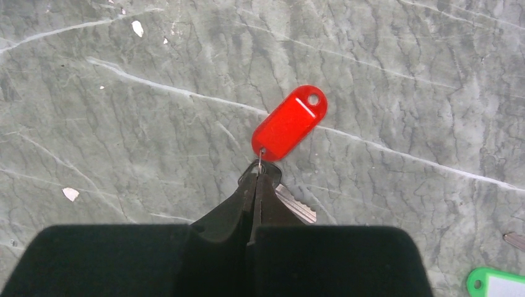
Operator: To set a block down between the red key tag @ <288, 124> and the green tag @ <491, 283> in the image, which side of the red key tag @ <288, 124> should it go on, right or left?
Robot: right
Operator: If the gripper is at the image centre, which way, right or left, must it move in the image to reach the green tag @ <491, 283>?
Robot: right
